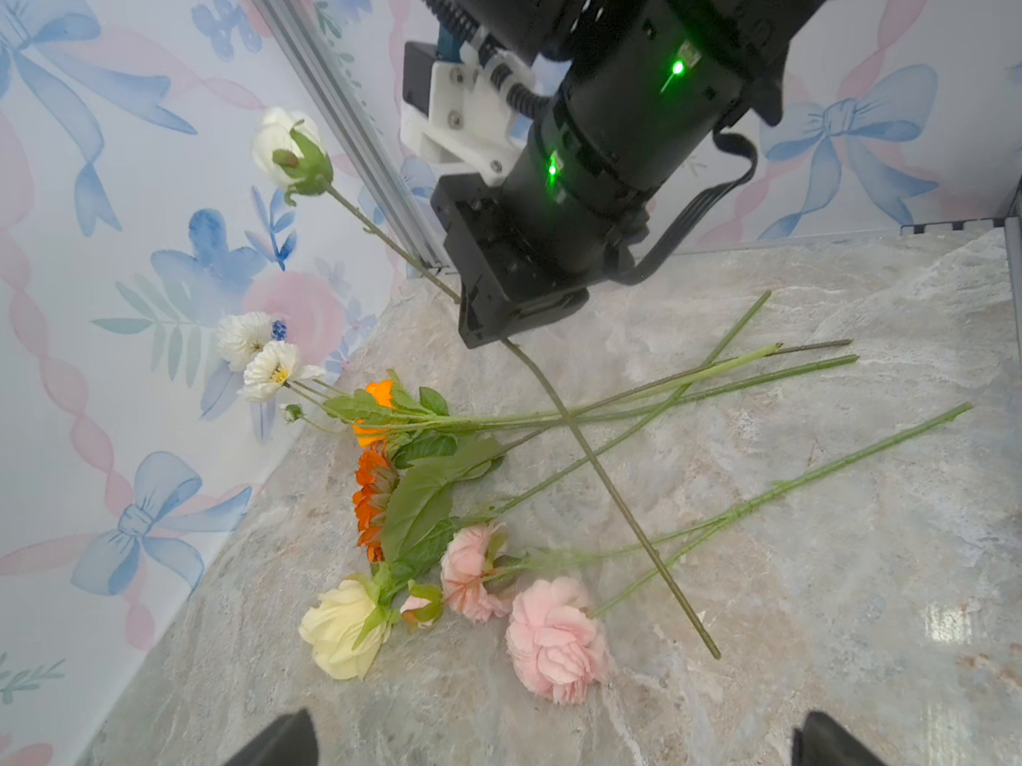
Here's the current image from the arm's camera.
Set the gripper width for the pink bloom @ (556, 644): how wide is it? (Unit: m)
around 0.061 meters
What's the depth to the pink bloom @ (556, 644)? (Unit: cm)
around 31.3 centimeters
